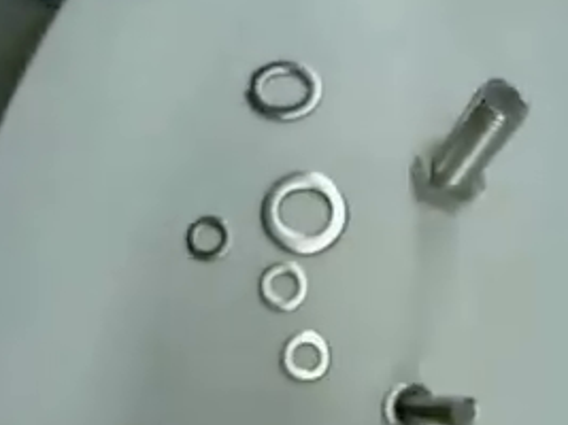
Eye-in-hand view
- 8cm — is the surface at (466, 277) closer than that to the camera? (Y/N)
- N
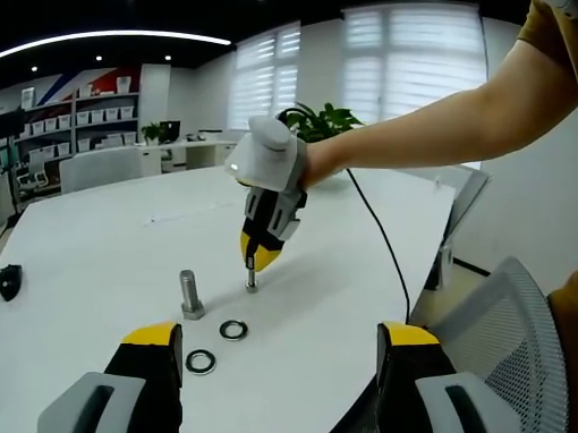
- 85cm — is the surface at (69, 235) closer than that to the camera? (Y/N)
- Y
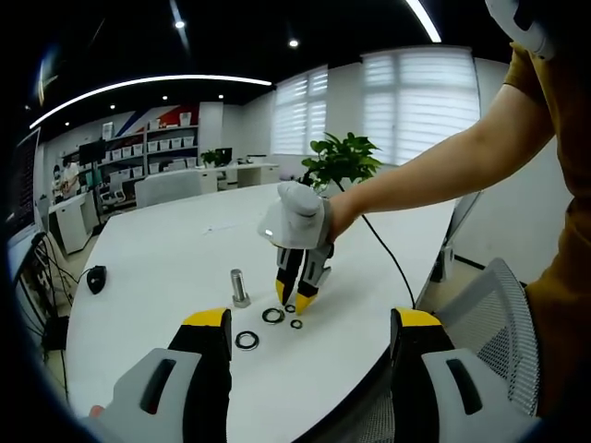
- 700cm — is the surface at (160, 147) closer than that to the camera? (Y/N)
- Y
